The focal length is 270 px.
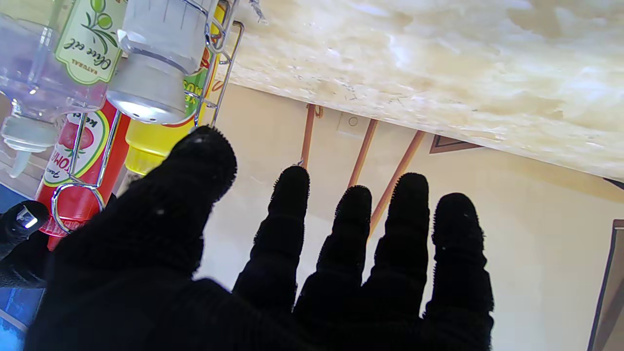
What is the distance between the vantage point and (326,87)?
11.98 inches

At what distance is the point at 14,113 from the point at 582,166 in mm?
481

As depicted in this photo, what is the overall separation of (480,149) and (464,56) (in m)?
0.23

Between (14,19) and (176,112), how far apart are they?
82 millimetres

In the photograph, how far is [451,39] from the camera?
15.1 centimetres

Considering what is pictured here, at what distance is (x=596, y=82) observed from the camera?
0.14 m

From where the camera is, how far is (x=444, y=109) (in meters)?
0.26

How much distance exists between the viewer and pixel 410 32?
15.7 centimetres

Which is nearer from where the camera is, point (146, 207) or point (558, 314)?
point (146, 207)

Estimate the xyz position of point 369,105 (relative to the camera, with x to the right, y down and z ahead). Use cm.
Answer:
(7.2, -9.0, 32.2)

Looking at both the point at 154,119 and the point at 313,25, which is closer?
the point at 154,119

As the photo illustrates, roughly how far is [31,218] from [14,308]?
0.46 m

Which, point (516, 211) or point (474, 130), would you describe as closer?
point (474, 130)

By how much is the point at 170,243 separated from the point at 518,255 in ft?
1.33

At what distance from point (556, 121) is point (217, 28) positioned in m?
0.26

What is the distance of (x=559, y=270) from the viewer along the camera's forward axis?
0.32 metres

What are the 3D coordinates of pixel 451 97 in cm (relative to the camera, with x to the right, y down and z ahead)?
(12.1, -7.0, 22.5)

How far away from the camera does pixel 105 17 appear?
0.14m

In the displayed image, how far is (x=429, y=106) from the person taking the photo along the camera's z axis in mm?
263

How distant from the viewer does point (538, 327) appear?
12.57 inches

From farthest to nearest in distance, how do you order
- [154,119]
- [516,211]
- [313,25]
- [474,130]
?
[516,211] → [474,130] → [313,25] → [154,119]

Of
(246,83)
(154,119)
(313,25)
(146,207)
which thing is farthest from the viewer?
(246,83)

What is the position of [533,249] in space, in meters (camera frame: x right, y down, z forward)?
(0.278, 0.086, 0.327)
